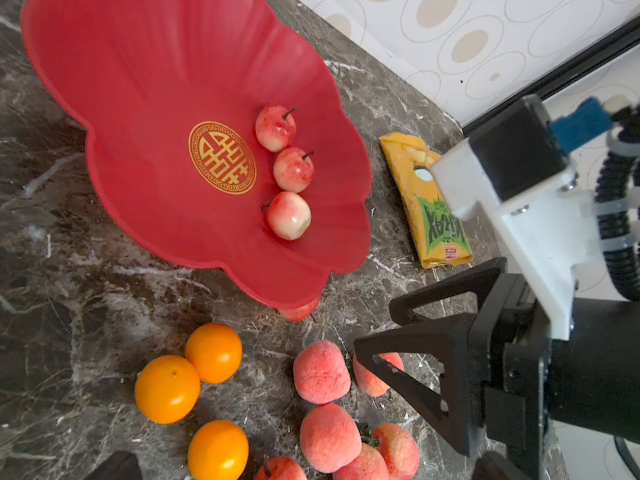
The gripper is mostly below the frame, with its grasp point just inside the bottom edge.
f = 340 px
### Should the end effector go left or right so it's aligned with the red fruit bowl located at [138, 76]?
Left

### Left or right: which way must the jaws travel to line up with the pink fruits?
Right

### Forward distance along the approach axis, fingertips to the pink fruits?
0.095 metres

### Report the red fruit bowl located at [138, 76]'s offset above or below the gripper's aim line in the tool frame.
Up by 0.097 metres

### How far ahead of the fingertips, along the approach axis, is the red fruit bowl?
0.209 metres

